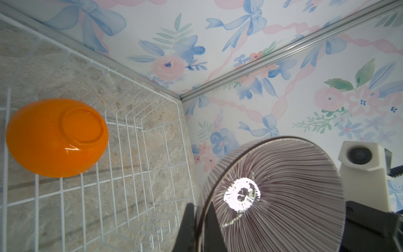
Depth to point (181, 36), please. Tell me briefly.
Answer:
Around 0.408 m.
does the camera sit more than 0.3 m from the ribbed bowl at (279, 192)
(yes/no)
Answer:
No
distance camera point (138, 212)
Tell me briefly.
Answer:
Maybe 0.334 m.
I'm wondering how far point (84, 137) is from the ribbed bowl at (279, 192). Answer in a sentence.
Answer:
It comes to 0.255 m.
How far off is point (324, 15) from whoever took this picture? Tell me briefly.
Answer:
About 0.473 m from the camera.
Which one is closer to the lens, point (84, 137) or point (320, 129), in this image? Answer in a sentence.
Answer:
Point (84, 137) sits closer.
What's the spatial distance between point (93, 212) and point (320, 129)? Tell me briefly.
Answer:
Looks like 0.731 m.
